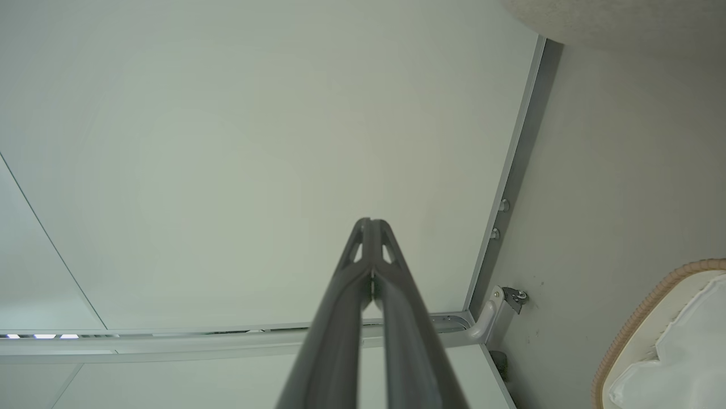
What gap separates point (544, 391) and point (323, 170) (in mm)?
759

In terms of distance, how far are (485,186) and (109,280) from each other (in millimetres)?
1051

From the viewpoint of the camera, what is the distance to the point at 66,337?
2.593 ft

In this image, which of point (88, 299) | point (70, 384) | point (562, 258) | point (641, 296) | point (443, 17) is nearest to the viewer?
point (641, 296)

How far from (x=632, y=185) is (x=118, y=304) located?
1260 millimetres

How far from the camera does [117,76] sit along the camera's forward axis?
0.525 meters

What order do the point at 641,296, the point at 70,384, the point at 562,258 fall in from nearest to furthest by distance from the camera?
the point at 641,296 < the point at 562,258 < the point at 70,384

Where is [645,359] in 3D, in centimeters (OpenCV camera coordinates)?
(35.6, 19.4, 32.8)

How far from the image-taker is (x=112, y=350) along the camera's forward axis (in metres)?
0.780

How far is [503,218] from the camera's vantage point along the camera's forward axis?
0.823 metres

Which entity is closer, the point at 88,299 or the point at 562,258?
the point at 562,258

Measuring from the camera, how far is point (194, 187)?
2.118 feet

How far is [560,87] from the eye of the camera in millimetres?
600

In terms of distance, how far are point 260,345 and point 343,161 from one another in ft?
1.961

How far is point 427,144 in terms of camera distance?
2.137 ft

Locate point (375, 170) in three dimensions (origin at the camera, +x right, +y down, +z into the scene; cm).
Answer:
(3.3, -8.2, 67.4)

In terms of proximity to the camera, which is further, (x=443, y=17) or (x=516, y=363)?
(x=516, y=363)

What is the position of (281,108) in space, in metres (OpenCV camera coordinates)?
(-0.172, -0.203, 0.587)

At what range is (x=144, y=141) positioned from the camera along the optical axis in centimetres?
58.6

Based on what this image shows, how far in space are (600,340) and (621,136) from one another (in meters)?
0.380

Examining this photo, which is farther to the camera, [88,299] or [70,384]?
[88,299]

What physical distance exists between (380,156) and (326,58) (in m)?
0.236

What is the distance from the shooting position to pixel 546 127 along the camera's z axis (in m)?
0.649
